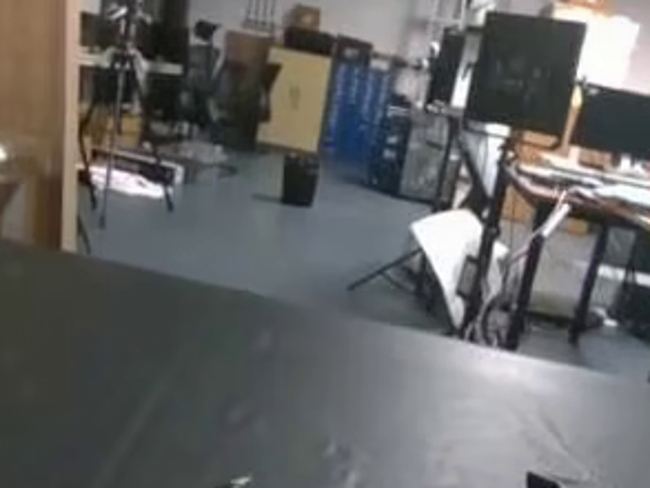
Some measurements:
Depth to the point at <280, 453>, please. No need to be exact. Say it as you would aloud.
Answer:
Three hundred ninety-six millimetres.
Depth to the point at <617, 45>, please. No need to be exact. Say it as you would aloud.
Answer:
Six thousand four hundred six millimetres.
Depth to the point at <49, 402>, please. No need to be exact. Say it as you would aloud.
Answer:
Four hundred nine millimetres.
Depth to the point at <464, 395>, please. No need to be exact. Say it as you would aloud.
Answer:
Five hundred ten millimetres.
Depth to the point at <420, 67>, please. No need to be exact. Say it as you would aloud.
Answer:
Seven thousand three hundred thirty-eight millimetres.
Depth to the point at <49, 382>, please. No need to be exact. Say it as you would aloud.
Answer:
Four hundred thirty-two millimetres.
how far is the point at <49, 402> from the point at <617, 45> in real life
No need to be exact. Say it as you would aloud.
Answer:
Six thousand eight hundred nineteen millimetres.
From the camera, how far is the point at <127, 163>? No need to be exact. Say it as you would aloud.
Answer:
Five thousand one hundred thirty-four millimetres.
